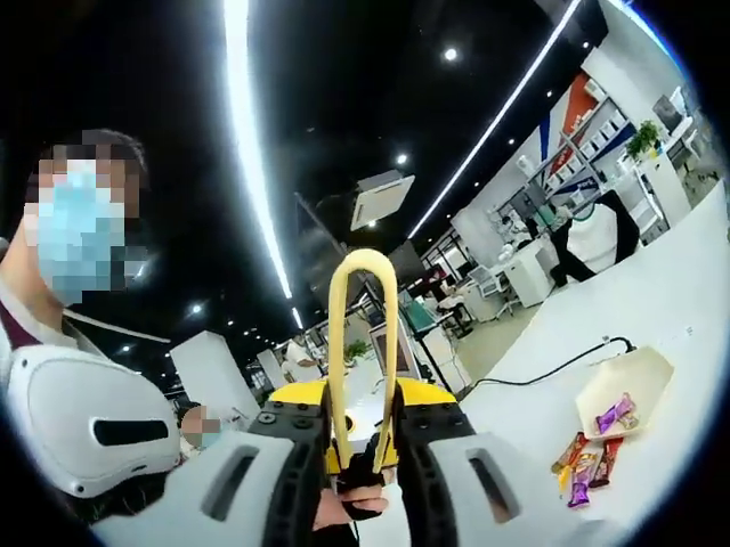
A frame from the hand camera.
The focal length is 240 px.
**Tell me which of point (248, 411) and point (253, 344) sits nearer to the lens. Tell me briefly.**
Comparing point (248, 411) with point (253, 344), the nearer to the camera is point (248, 411).

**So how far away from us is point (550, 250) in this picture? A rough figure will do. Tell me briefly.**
The range from the camera to point (550, 250) is 3.0 metres.

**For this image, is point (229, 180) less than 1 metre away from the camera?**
no

